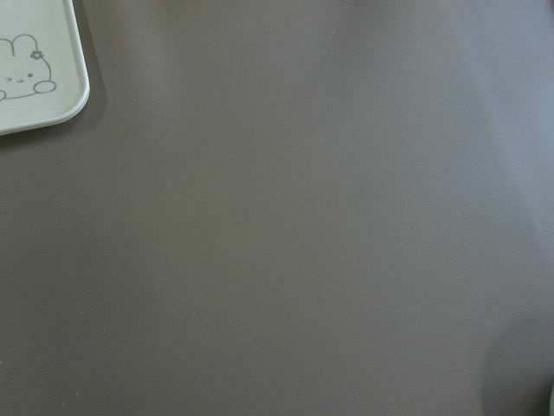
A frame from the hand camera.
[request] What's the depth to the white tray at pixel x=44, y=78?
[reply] Around 0.351 m.
